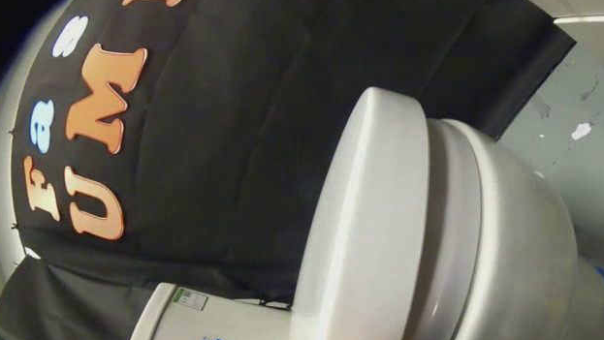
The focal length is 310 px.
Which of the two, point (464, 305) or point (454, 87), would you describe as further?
point (454, 87)

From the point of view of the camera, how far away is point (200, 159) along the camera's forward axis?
1.26 meters

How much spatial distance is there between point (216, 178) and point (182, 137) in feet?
0.85

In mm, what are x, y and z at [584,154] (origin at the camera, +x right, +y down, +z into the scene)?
(725, -89, 581)

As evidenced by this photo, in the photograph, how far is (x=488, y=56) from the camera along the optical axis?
39.14 inches

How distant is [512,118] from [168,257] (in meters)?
1.85

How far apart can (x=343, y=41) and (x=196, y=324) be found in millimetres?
1045

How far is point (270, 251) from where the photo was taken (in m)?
1.56

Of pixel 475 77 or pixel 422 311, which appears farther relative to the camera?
pixel 475 77

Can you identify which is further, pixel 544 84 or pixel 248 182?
pixel 248 182

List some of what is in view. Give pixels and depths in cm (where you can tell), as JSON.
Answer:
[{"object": "pedestal", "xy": [600, 321]}, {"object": "toilet", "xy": [498, 259]}, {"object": "black cloth wall", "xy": [266, 113], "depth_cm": 117.3}]

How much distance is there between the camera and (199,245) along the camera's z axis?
151.4 cm

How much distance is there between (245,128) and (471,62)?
90.3 centimetres

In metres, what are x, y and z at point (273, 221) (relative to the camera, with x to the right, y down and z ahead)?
(-0.137, 0.263, 1.448)

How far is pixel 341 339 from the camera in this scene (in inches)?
5.20

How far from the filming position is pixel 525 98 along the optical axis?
1041 millimetres

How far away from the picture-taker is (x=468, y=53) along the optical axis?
100.2 cm

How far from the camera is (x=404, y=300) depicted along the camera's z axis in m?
0.13
